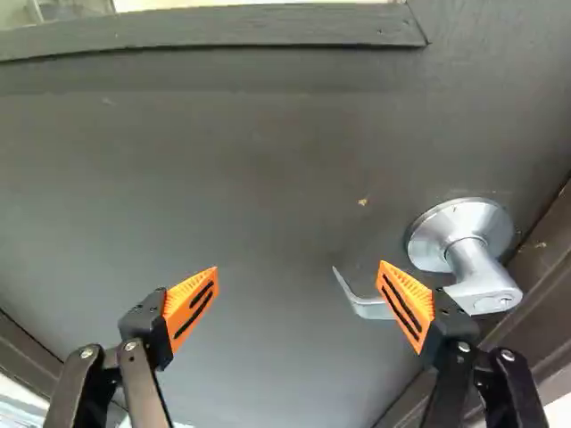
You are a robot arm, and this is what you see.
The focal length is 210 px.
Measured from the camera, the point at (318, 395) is 43.1 centimetres away.
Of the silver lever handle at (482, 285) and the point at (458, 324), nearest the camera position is the point at (458, 324).
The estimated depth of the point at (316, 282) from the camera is 25.3 centimetres.
